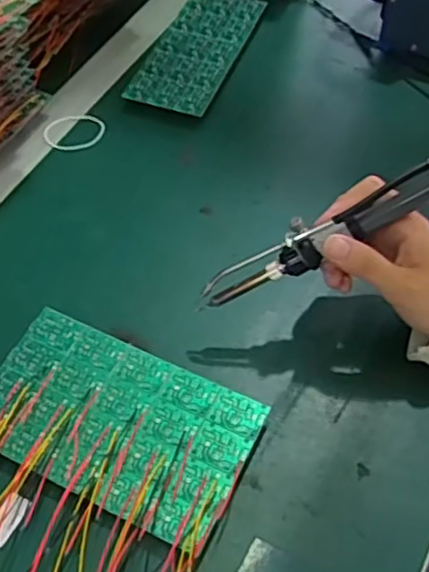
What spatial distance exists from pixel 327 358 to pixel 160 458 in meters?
0.136

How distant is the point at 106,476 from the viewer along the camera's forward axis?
0.400 metres

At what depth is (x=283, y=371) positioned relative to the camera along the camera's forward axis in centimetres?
45.6

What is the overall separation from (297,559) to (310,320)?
0.545 ft

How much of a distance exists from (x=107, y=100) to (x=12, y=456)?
0.341m

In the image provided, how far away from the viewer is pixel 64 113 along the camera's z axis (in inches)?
24.06

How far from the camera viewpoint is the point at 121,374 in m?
0.442

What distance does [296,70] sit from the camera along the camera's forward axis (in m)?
0.630

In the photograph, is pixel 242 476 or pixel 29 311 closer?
pixel 242 476

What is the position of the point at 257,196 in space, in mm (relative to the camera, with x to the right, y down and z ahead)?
(35, -72, 548)

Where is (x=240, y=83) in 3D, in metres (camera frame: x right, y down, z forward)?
(0.023, -0.183, 0.613)

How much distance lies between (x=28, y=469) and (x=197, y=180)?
267mm

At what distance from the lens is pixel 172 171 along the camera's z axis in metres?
0.561

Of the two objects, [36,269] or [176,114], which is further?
[176,114]

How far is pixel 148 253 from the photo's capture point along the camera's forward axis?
1.690 feet

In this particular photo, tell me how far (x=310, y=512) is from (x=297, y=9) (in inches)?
19.40

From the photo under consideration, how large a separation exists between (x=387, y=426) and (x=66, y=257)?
0.865ft

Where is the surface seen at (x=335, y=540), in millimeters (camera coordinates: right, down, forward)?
(72, 150, 395)

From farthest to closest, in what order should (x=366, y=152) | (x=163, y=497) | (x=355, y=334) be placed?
(x=366, y=152) > (x=355, y=334) > (x=163, y=497)

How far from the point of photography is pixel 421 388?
44.6 cm

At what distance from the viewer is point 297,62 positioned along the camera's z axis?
635 millimetres

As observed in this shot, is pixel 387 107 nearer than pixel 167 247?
No

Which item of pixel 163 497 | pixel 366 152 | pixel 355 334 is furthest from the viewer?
pixel 366 152
